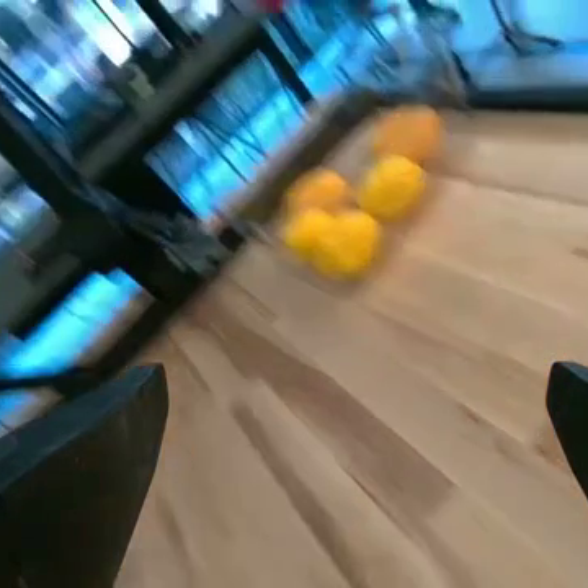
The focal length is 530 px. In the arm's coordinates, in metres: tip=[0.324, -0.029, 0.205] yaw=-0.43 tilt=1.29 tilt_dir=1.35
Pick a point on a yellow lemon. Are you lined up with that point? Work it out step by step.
Yellow lemon: at (394, 185)
Where the gripper would land if lowered straight down: below the image
Offset right in the image ≈ -0.046 m
Offset up in the image ≈ 0.381 m
Image right, in the arm's axes = (cos(yaw), sin(yaw)) = (cos(-0.43), sin(-0.43)) = (0.909, -0.417)
Image up, in the arm's axes = (-sin(yaw), cos(yaw)) = (0.417, 0.909)
Move = offset right × image right + offset up × image up = -0.046 × (0.909, -0.417) + 0.381 × (0.417, 0.909) = (0.117, 0.366) m
New position = tip + move = (0.324, -0.029) + (0.117, 0.366) = (0.441, 0.337) m
Length of the move = √(0.117² + 0.366²) = 0.384 m
Lined up (within 0.02 m)? 0.384 ≥ 0.02, so no
